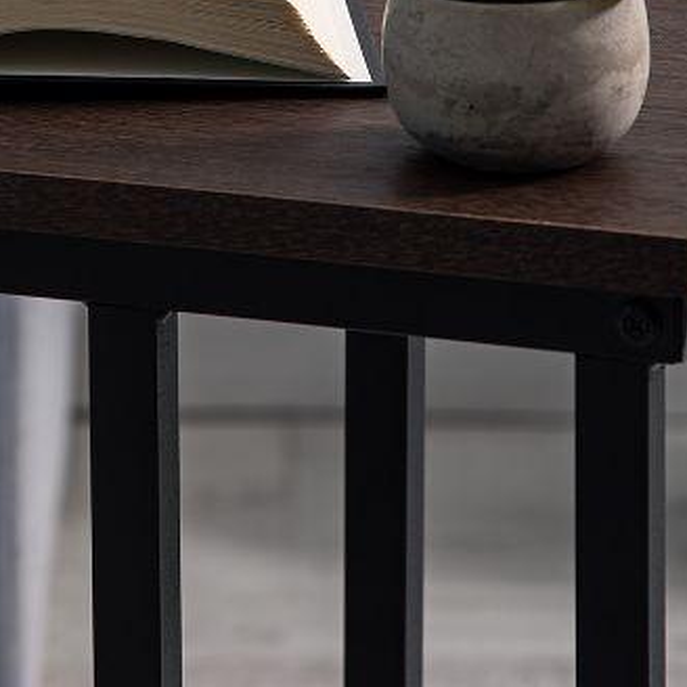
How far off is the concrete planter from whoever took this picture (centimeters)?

110.2

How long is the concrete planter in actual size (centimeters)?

7.7

